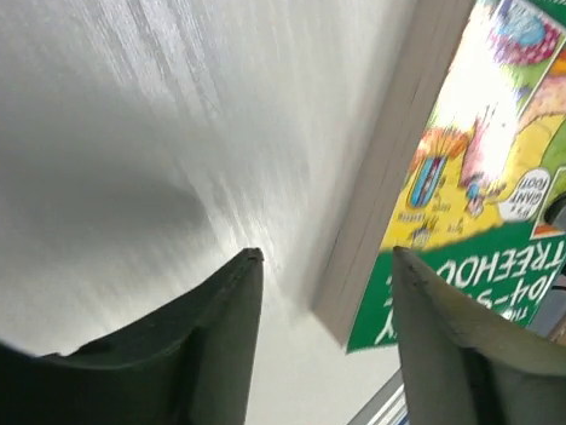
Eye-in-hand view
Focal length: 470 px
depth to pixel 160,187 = 13.2 cm
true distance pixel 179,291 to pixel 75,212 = 4.9 cm
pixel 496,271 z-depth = 22.4 cm
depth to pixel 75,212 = 12.0 cm
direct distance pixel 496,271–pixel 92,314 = 18.0 cm
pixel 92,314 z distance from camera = 13.9 cm
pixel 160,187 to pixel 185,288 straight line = 4.2 cm
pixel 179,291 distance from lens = 15.8 cm
